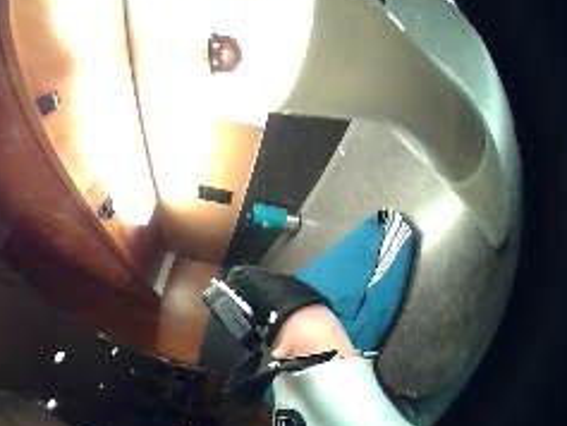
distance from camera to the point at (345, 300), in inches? 12.9 inches
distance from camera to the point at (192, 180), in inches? 22.8 inches
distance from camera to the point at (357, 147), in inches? 17.2 inches
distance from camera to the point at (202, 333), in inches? 35.4 inches
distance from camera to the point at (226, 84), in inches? 14.0 inches
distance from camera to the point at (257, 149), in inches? 19.9 inches
